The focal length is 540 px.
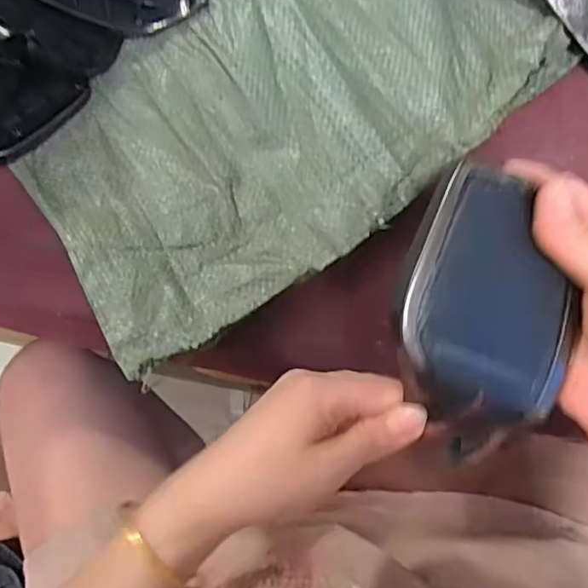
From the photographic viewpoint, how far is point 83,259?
347 millimetres

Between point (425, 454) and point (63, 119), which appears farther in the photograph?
point (425, 454)

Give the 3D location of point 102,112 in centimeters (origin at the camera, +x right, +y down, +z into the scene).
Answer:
(-14.1, -13.3, 38.9)

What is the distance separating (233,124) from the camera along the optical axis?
0.384 meters

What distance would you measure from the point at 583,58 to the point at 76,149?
376 mm

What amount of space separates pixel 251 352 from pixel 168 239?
9.7cm

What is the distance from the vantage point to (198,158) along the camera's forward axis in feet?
1.238

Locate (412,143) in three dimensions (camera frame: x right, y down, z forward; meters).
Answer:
(0.080, -0.103, 0.374)

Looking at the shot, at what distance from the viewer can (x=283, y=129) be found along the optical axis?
382mm

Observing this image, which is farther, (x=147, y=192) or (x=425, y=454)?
(x=425, y=454)

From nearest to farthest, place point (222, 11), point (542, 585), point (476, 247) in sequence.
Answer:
point (476, 247), point (222, 11), point (542, 585)

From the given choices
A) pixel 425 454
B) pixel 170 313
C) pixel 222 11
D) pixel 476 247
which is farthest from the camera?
pixel 425 454

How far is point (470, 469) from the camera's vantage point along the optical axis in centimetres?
61.2

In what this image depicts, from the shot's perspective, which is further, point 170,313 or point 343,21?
point 343,21

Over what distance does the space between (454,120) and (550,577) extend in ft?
1.192

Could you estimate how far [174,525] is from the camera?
0.257m

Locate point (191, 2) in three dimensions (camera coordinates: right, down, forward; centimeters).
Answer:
(-7.4, -20.8, 37.9)

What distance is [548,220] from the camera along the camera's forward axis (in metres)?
0.244

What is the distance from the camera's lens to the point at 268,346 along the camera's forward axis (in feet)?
1.238

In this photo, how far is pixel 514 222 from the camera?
25.2 cm

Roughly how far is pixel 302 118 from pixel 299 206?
0.061 meters

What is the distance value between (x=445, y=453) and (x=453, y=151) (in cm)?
37.7

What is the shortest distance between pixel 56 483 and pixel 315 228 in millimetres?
300
